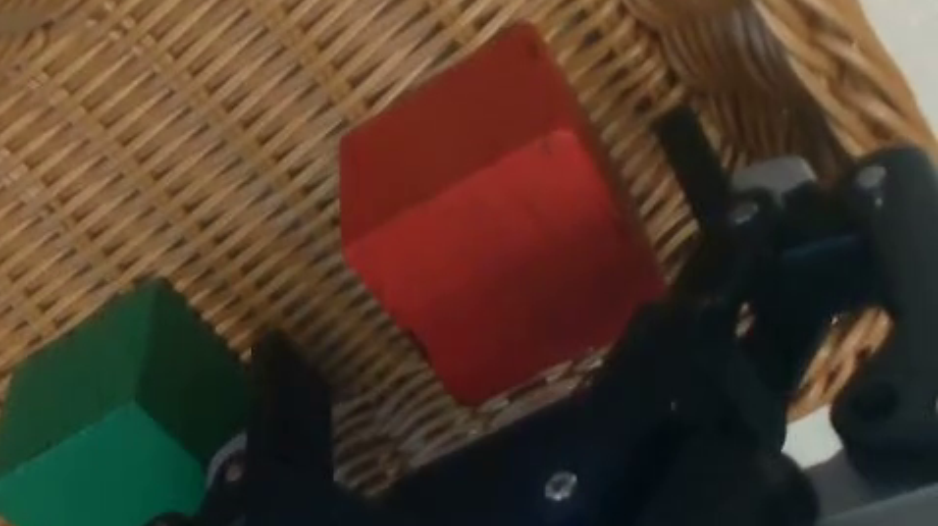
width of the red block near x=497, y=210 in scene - 5.2cm
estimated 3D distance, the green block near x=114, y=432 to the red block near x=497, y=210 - 9.7cm
